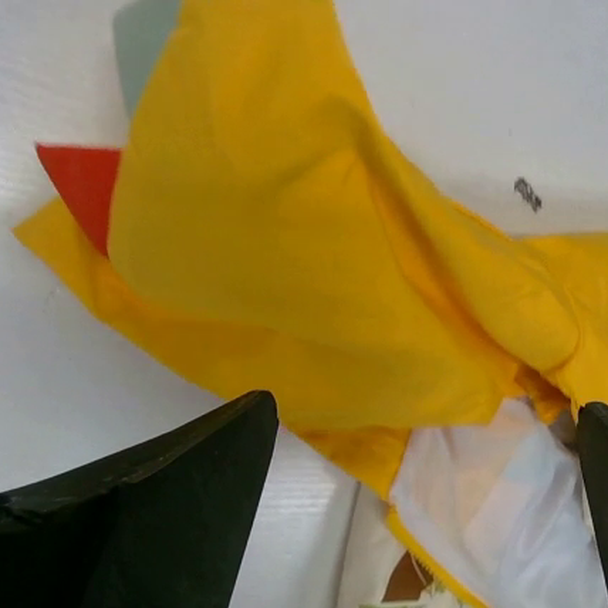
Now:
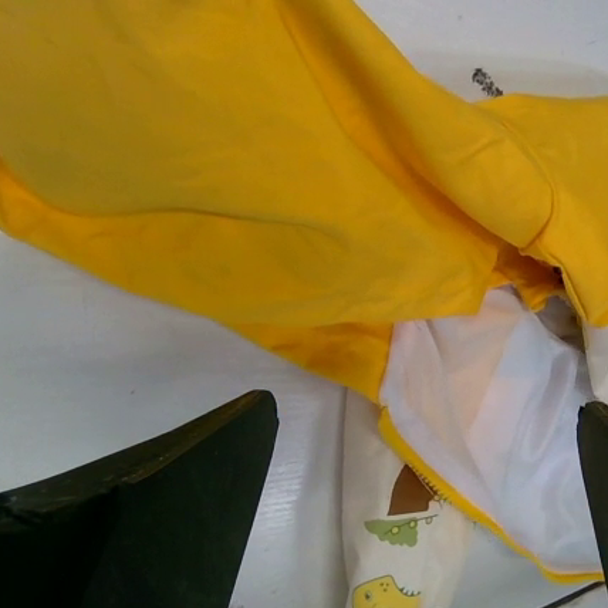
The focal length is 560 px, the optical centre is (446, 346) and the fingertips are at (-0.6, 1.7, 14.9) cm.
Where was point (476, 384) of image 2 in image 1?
[481, 484]
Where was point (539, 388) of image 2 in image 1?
[538, 494]
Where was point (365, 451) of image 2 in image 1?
[370, 539]
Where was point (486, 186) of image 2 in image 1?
[519, 325]
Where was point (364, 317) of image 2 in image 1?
[388, 421]
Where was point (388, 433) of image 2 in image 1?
[393, 524]
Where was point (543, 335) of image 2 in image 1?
[550, 445]
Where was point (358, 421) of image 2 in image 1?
[367, 513]
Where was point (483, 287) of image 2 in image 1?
[500, 399]
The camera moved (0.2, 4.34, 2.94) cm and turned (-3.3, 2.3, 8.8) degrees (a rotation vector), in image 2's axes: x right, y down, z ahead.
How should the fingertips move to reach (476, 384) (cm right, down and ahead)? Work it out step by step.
Match in image 1: (481, 484)
Lens distortion: small
Without the rotation = (481, 484) rotated by (3.3, -2.3, -8.8) degrees = (476, 445)
Disparity in y = 445 - 384 = 61 px
Pixels from centre = 445 - 346 = 99 px
Depth = (focal length · move down - pixels from centre · move ahead) / disparity = (560 · 4.34 - 99 · 2.94) / 61 = (2430.4 - 291.06) / 61 = 2139.34 / 61 = 35.1 cm
Right of the camera = (x - centre x) · depth / focal length = (476 - 446) · 35.1 / 560 = 1.9 cm
Down from the camera = (y - centre y) · depth / focal length = (384 - 346) · 35.1 / 560 = 2.4 cm
From the fingertips = (right, down, depth) - fingertips = (1.9, 2.4, 35.1) - (-0.6, 1.7, 14.9) = (2.5, 0.7, 20.2) cm
Would closing now pinch that exact spot? no
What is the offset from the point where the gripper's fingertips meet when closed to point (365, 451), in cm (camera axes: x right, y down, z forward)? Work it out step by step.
Match in image 1: (370, 539)
Lens distortion: small
Without the rotation = (370, 539) rotated by (3.3, -2.3, -8.8) degrees = (376, 515)
Disparity in y = 515 - 451 = 64 px
Pixels from centre = 515 - 346 = 169 px
Depth = (focal length · move down - pixels from centre · move ahead) / disparity = (560 · 4.34 - 169 · 2.94) / 64 = (2430.4 - 496.86) / 64 = 1933.54 / 64 = 30.2 cm
Right of the camera = (x - centre x) · depth / focal length = (365 - 446) · 30.2 / 560 = -4.4 cm
Down from the camera = (y - centre y) · depth / focal length = (451 - 346) · 30.2 / 560 = 5.7 cm
From the fingertips = (right, down, depth) - fingertips = (-4.4, 5.7, 30.2) - (-0.6, 1.7, 14.9) = (-3.8, 4.0, 15.3) cm
Would closing now pinch that exact spot? no
